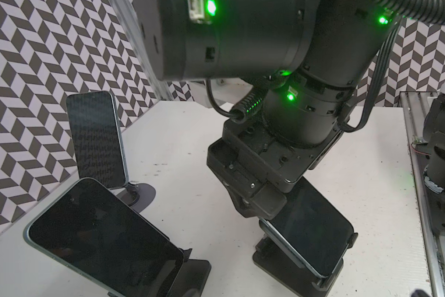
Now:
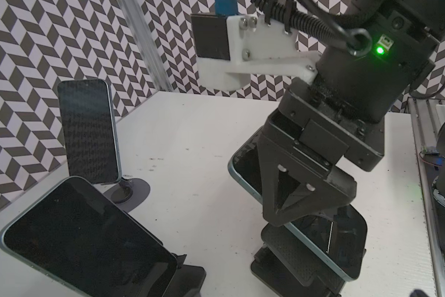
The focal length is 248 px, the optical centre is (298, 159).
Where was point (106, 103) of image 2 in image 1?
[110, 115]
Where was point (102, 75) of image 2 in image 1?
[105, 88]
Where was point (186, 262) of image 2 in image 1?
[191, 256]
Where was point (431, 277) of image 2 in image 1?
[423, 258]
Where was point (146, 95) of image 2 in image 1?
[148, 105]
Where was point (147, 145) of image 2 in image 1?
[151, 152]
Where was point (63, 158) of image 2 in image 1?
[73, 168]
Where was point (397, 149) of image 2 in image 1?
[389, 141]
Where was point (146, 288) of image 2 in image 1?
[156, 280]
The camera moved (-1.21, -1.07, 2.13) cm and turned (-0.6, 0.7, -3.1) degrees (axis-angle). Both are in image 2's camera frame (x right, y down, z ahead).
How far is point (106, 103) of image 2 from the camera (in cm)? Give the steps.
Same point in image 1: (110, 115)
Lens distortion: small
Corrected for the turn = (110, 115) rotated by (0.6, -0.7, 3.1) degrees = (108, 102)
Parallax in x = 108 - 106 = 2 px, too small to triangulate
Estimated depth: about 37.1 cm
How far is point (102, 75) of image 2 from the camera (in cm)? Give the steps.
Same point in image 1: (105, 88)
Lens distortion: small, but non-square pixels can throw off triangulation
Estimated depth: about 59.4 cm
